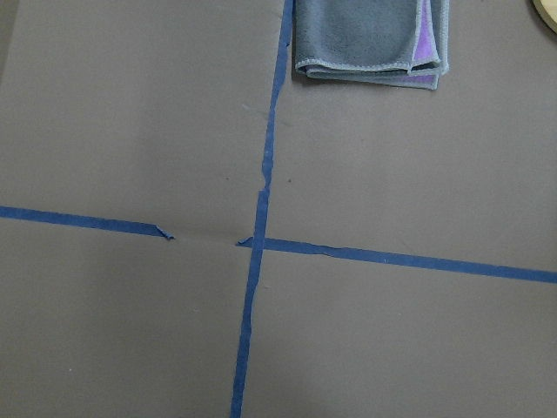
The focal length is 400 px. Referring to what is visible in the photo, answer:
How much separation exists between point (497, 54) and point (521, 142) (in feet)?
0.273

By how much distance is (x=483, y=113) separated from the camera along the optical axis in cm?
36.2

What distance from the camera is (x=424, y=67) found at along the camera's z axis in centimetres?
35.2

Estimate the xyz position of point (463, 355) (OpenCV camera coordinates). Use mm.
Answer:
(160, 129, 350)

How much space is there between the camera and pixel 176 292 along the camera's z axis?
348mm

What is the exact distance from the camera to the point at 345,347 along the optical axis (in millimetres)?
348

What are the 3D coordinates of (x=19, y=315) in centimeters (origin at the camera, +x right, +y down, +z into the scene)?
(-22.3, 9.3, 34.4)

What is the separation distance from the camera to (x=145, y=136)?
355mm

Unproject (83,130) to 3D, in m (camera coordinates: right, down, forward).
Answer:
(-0.173, -0.068, 0.354)

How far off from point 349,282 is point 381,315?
0.131 ft

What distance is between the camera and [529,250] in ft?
1.167

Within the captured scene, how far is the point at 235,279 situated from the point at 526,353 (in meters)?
0.263

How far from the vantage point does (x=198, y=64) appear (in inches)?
14.15

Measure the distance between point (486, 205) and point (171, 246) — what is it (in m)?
0.281

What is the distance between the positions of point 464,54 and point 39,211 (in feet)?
1.320

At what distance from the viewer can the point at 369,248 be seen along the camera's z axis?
35.3 cm

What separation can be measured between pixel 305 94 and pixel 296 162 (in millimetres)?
62

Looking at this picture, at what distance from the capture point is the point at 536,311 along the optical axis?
0.353m
